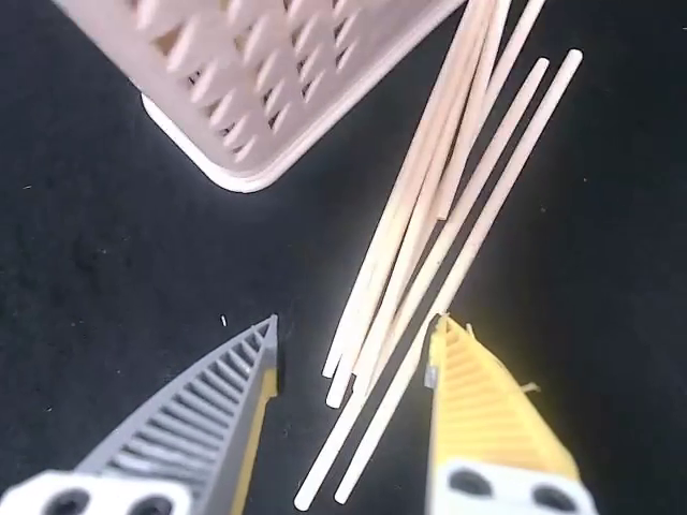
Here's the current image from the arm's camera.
- Which object, the spot at (94,473) or the spot at (400,64), has more distance to the camera?
[1] the spot at (94,473)
[2] the spot at (400,64)
- 2
- Are the camera and the spot at (143,325) separated by more than 100 mm?
[1] No
[2] Yes
- 2
- Please tell me the depth of the spot at (57,187) as seen from the camera.
[1] 128 mm
[2] 213 mm
[3] 77 mm
[4] 355 mm
- 2
